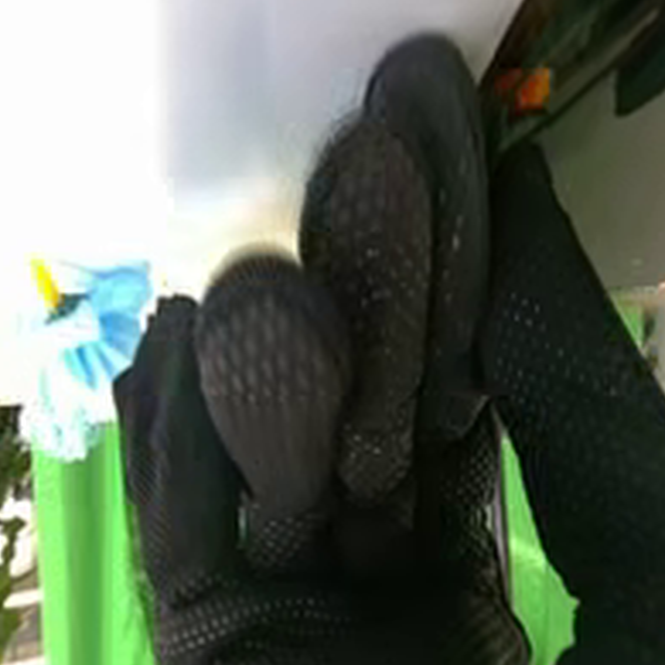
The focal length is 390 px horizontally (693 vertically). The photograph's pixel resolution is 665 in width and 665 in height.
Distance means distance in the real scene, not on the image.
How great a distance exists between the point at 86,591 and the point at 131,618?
141 mm

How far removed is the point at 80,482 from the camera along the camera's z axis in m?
1.16

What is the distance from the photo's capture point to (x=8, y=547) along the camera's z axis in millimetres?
2472

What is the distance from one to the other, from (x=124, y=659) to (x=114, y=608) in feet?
0.29

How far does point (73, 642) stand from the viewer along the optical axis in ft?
3.70

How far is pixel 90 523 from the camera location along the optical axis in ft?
3.80

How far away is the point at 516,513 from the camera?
45.56 inches

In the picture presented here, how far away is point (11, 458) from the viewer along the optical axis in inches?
94.23

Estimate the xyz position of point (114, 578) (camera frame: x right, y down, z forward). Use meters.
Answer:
(-0.659, 0.417, 1.154)

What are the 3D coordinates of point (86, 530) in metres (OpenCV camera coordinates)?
(-0.742, 0.337, 1.156)

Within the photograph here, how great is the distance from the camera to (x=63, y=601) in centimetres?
113.1

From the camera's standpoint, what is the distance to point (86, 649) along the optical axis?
3.706 ft

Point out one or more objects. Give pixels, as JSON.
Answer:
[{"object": "pale blue flower", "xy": [100, 342]}]

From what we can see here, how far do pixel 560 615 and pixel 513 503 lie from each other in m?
0.23
